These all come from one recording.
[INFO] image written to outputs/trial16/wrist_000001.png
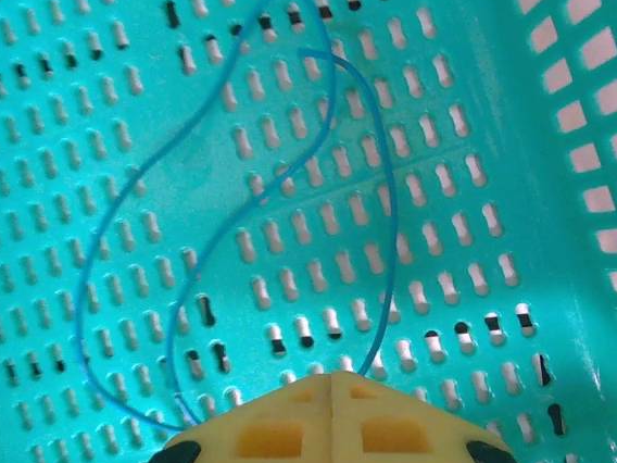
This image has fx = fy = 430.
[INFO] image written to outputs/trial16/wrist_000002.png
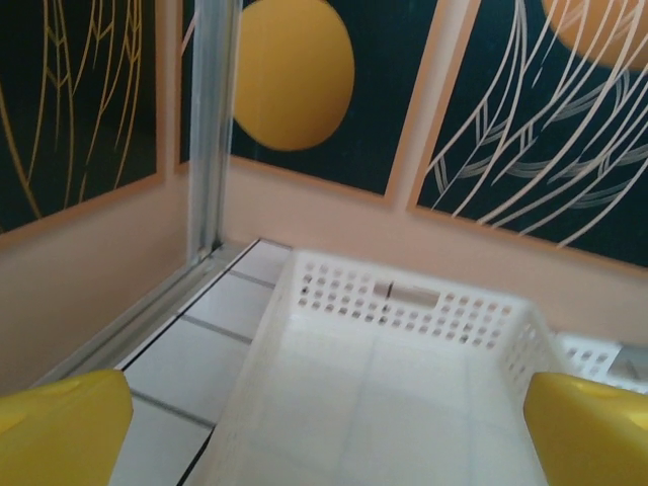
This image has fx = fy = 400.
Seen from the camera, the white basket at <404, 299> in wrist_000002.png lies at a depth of 421 mm.
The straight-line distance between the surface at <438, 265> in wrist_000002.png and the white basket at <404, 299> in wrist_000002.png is 129 mm.
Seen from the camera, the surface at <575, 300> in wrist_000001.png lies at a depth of 115 mm.
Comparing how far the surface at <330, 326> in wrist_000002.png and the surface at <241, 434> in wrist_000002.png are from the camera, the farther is the surface at <330, 326> in wrist_000002.png.
